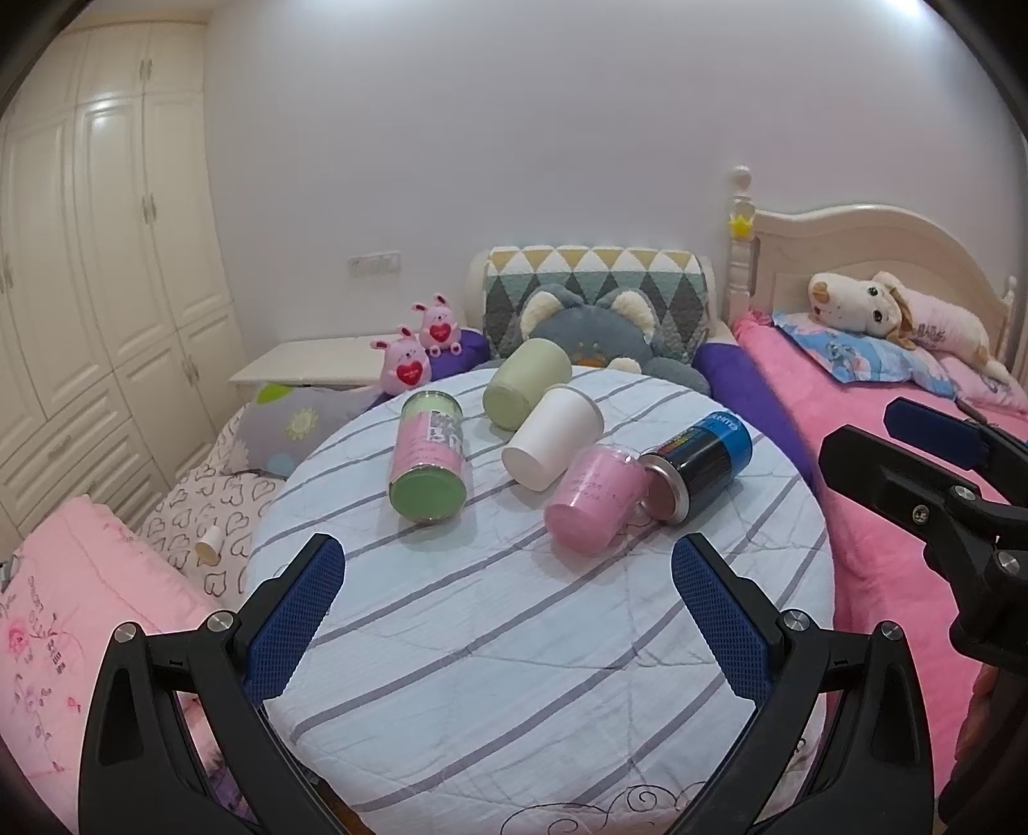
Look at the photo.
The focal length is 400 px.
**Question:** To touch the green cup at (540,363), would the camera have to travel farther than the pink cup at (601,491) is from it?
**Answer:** yes

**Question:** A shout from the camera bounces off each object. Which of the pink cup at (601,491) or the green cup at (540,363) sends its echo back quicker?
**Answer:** the pink cup

